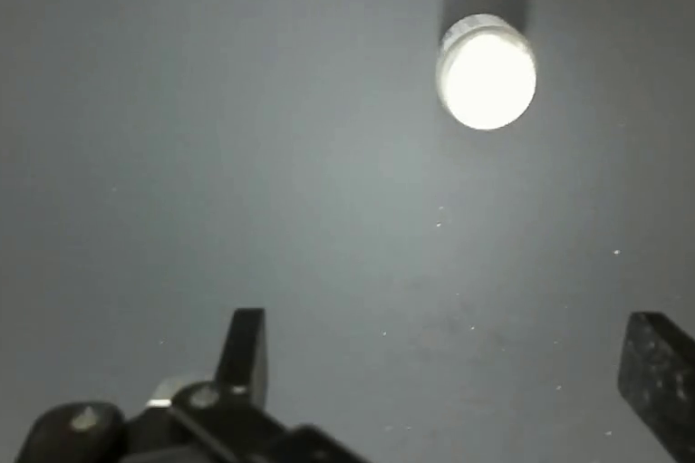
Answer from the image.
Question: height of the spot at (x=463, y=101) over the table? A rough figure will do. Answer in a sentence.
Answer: It's 10 centimeters up.

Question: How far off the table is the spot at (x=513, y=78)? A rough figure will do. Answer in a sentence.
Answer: It's 10 centimeters up.

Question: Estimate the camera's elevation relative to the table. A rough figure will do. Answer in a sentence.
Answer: The camera is at 44 centimeters.

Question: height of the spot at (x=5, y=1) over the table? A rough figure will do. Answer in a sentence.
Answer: It's 0 centimeters up.

